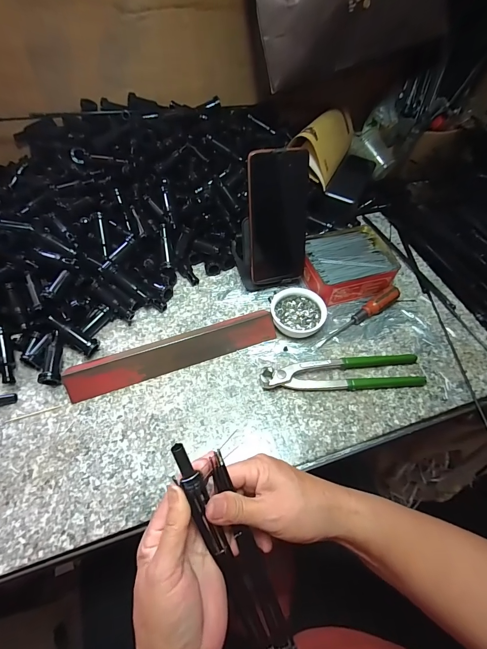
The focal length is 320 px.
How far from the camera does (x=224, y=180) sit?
52.7 cm

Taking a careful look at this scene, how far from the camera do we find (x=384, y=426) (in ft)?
1.22

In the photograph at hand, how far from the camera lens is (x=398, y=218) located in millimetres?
580

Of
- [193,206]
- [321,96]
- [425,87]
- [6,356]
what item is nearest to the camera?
[6,356]

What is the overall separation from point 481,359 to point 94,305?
0.53 metres

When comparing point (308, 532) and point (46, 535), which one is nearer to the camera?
point (308, 532)

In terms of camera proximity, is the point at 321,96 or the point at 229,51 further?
the point at 321,96

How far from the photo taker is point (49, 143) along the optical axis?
51.2 cm

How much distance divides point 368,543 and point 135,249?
434mm

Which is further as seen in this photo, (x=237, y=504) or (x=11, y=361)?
(x=11, y=361)

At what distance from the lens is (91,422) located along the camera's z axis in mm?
367

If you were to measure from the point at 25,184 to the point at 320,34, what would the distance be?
0.49 meters

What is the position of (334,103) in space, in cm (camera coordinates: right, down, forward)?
(19.2, -46.6, 68.1)

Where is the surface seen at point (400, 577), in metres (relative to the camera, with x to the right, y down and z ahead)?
(0.128, 0.207, 0.264)

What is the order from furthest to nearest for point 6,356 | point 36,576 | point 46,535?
point 36,576 > point 6,356 > point 46,535

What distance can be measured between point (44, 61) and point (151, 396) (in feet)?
1.70

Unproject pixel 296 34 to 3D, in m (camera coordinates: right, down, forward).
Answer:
(0.075, -0.414, 0.461)

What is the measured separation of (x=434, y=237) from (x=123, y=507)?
1.907 feet

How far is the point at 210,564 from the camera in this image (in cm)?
26.1

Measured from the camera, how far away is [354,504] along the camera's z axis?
272 mm

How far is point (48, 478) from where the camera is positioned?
334mm

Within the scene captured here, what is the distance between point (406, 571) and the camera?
0.850 feet

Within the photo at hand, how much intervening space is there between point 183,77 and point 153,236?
304 millimetres
